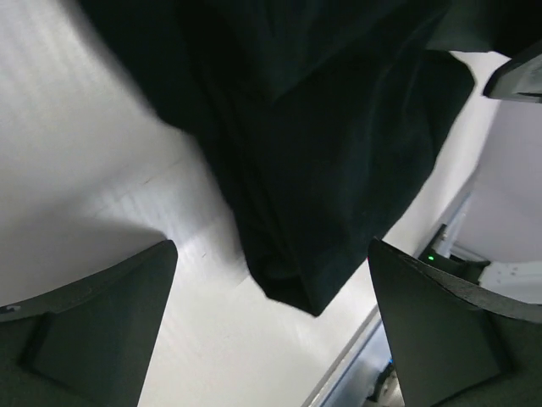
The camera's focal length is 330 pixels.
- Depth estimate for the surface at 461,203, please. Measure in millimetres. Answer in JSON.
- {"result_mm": 801}
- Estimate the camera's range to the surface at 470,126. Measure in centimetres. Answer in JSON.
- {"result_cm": 54.6}
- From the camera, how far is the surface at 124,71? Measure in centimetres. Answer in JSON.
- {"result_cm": 10.3}
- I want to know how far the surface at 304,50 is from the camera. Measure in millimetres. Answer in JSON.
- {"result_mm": 110}
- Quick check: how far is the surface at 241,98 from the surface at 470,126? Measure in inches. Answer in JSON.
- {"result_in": 22.3}
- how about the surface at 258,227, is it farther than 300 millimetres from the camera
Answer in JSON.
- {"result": false}
